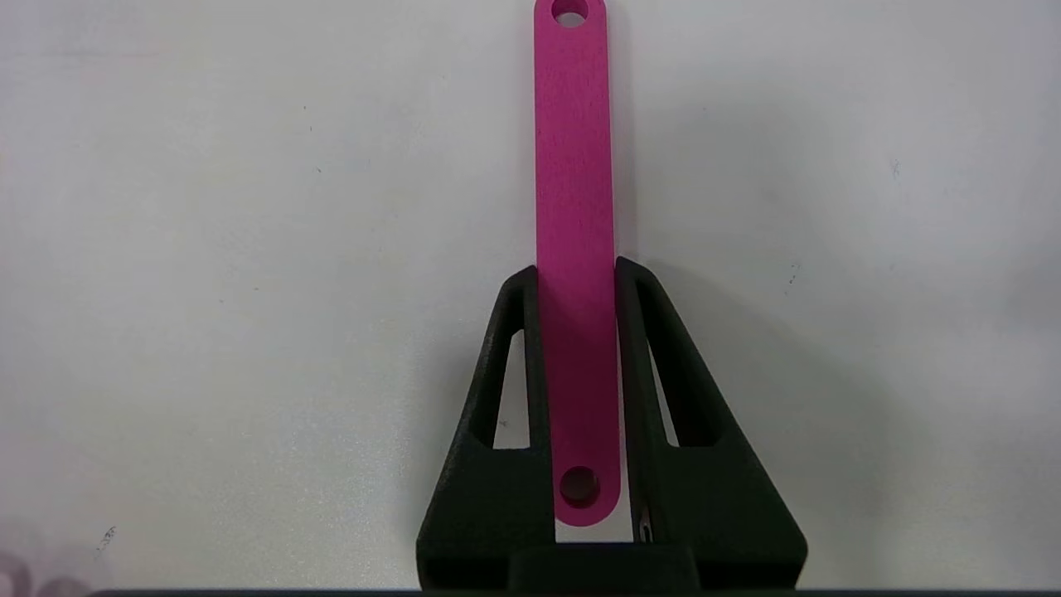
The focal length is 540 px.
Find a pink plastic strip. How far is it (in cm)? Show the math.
Location: (573, 118)
Edges: (537, 263), (613, 261)
Size in the image = √((613 − 537)² + (263 − 261)²) = 76 px
Actual size ≈ 1.7 cm
Depth = focal length × actual size ÷ size in the image = 540 × 1.7 ÷ 76 = 12.1 cm
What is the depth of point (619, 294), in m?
0.12
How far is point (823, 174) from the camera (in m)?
0.13
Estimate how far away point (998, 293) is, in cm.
12.0
